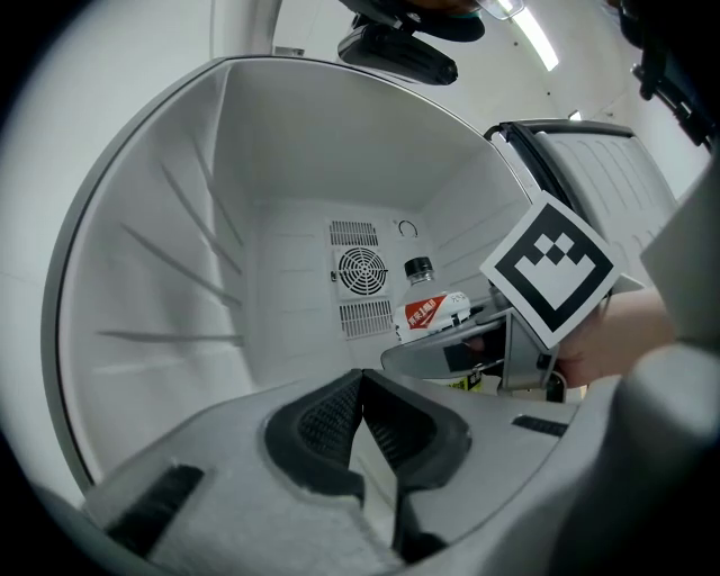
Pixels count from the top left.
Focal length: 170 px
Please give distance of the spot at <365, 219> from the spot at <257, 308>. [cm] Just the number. 22.9
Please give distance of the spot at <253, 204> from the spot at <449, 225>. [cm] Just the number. 34.2
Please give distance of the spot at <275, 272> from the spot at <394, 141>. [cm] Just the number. 24.3
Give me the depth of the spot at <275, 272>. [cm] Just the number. 21.9
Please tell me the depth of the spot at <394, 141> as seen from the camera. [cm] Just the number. 18.4
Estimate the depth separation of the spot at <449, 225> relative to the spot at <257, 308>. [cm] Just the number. 9.0
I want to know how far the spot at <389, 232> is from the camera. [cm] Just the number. 31.2
